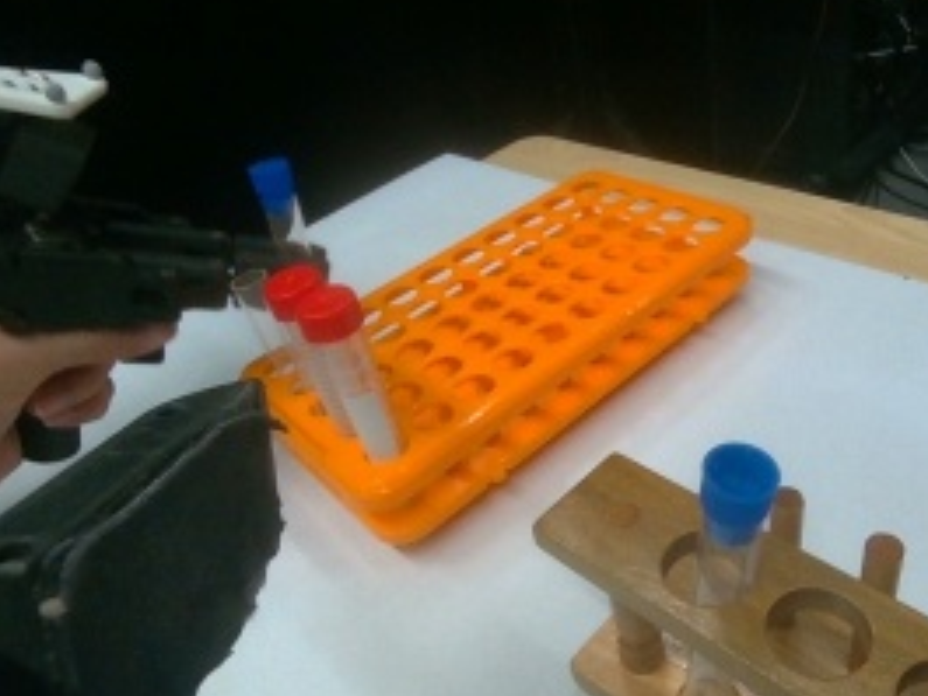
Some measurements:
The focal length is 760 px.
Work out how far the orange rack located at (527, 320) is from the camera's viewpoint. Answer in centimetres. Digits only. 36
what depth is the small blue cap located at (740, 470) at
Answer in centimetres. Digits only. 16
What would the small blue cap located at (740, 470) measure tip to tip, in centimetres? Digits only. 2
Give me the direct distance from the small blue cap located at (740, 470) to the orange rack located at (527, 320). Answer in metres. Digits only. 0.21
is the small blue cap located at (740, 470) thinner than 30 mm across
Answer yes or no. Yes.
